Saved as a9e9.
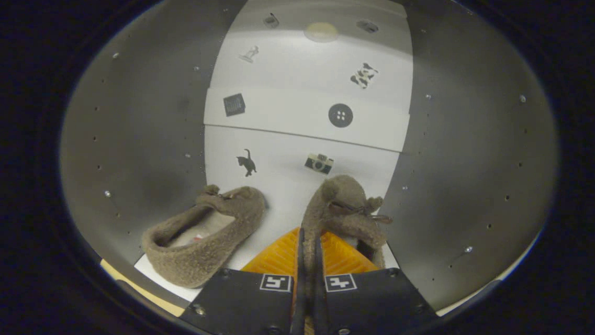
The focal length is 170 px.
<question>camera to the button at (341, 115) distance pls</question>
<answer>Along the camera's viewing axis, the button at (341, 115) is 23.1 centimetres out.</answer>
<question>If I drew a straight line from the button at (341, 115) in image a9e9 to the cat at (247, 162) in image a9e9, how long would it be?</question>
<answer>The vector from the button at (341, 115) in image a9e9 to the cat at (247, 162) in image a9e9 has a length of 17.3 centimetres.</answer>
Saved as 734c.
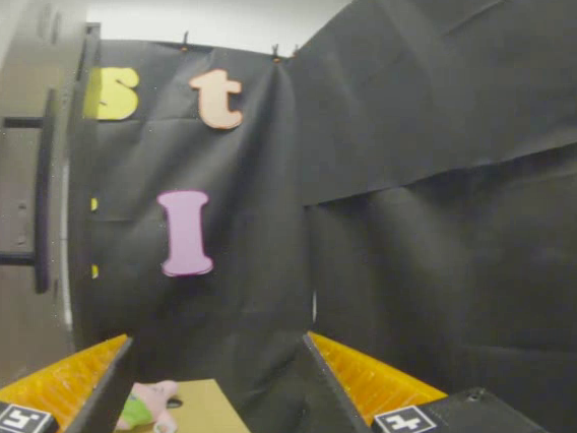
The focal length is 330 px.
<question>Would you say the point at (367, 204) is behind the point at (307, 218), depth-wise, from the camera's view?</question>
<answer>no</answer>
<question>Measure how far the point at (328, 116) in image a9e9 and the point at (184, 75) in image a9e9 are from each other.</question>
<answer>From the point at (328, 116) in image a9e9 to the point at (184, 75) in image a9e9 it is 23.1 centimetres.</answer>
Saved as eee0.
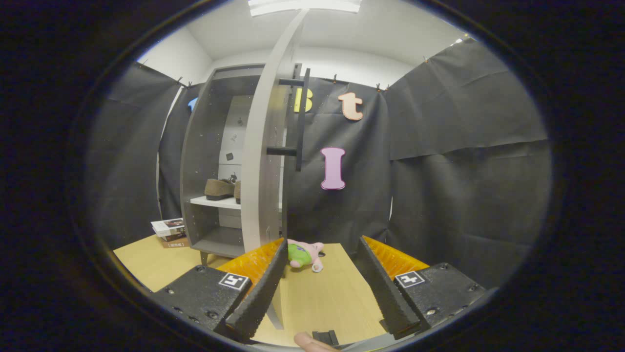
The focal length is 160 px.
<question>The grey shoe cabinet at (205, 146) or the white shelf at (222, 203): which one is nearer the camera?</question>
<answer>The nearer to the camera, of the grey shoe cabinet at (205, 146) and the white shelf at (222, 203), is the white shelf.</answer>
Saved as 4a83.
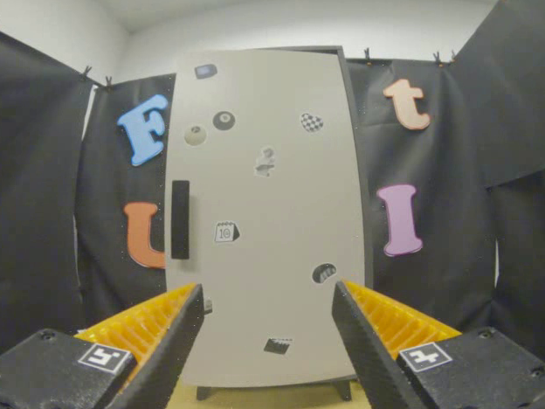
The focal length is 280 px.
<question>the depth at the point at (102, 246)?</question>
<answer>The depth of the point at (102, 246) is 103.0 centimetres.</answer>
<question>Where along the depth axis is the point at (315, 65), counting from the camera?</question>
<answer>The point at (315, 65) is at a depth of 48.3 centimetres.</answer>
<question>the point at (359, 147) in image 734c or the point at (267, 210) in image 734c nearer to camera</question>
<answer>Between the point at (359, 147) in image 734c and the point at (267, 210) in image 734c, the lens is nearest to the point at (359, 147) in image 734c.</answer>
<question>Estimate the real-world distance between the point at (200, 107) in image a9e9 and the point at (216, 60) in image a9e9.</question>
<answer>From the point at (200, 107) in image a9e9 to the point at (216, 60) in image a9e9 it is 10.7 centimetres.</answer>
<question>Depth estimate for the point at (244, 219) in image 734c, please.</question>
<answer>Judging by eye, the point at (244, 219) in image 734c is 110.4 centimetres from the camera.</answer>
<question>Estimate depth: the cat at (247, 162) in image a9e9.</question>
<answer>The cat at (247, 162) in image a9e9 is at a depth of 27.5 centimetres.</answer>
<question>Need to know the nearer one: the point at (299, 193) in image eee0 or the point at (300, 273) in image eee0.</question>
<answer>Depth-wise, of the point at (299, 193) in image eee0 and the point at (300, 273) in image eee0, the nearer is the point at (300, 273) in image eee0.</answer>
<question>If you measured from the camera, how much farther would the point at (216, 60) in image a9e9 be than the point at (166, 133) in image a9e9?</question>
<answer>How much farther the point at (216, 60) in image a9e9 is than the point at (166, 133) in image a9e9 from the camera: 4.6 centimetres.</answer>
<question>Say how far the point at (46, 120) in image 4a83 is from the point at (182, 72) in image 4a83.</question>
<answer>The 3D distance between the point at (46, 120) in image 4a83 and the point at (182, 72) in image 4a83 comes to 86.3 centimetres.</answer>
